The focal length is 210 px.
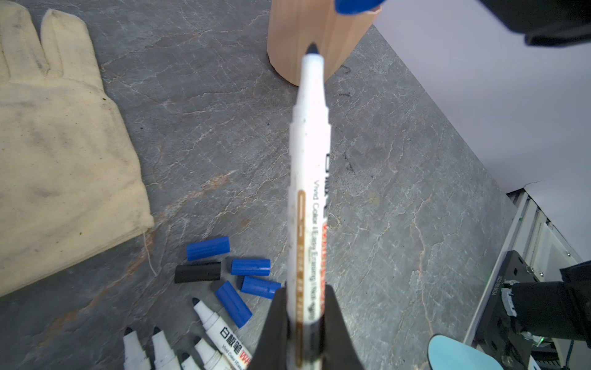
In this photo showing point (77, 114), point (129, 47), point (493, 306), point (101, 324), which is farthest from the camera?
point (493, 306)

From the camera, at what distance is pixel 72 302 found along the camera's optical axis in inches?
5.65

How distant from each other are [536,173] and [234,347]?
26.31 inches

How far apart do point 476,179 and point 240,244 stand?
477mm

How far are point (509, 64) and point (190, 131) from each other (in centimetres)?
59.0

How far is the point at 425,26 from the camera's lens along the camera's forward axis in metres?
0.473

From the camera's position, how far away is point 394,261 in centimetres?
26.2

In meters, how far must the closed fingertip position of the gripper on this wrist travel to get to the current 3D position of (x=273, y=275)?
0.115

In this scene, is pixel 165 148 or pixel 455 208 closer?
pixel 165 148

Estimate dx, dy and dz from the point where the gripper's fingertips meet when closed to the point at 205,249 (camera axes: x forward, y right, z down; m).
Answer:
(0.083, -0.079, 0.002)

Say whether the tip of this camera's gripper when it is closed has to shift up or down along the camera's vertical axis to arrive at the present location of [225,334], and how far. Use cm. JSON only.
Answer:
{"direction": "down", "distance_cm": 5.7}

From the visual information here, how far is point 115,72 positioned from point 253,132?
5.99 inches

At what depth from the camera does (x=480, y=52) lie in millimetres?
431

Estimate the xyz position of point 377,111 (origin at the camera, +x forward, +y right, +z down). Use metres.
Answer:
(0.382, 0.143, -0.120)

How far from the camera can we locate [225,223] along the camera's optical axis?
0.203 meters

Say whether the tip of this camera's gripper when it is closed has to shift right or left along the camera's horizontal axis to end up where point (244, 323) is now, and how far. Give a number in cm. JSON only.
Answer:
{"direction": "left", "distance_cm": 4.3}

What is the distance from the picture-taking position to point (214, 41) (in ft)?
0.965

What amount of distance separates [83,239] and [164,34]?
243mm

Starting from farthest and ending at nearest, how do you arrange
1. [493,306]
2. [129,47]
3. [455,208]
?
[455,208], [493,306], [129,47]

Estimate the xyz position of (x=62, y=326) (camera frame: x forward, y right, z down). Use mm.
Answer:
(138, -157, 89)

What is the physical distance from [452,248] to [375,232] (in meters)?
0.143

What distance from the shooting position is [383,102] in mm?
402

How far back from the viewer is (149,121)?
0.700 ft

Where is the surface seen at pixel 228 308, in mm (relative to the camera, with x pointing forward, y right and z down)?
(168, -57, 96)

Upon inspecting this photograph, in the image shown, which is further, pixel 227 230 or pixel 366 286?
pixel 366 286

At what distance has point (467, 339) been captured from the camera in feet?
0.850
